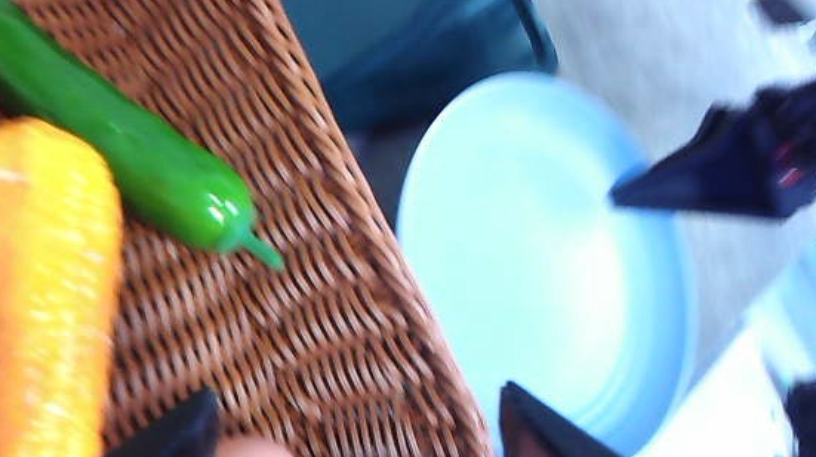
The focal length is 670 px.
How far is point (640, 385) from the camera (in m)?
0.401
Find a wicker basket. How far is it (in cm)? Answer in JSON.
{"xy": [325, 358], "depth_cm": 25.7}
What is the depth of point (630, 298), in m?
0.426
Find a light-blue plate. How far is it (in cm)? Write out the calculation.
Location: (562, 292)
Opposite edges: (471, 88), (638, 449)
Span in the image = √((638 − 471)² + (449 − 88)²) = 398 px
Physical span ≈ 21.9 cm
Distance = focal length × physical span / span in the image = 670 × 21.9 / 398 = 36.9 cm
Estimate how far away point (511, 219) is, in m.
0.382
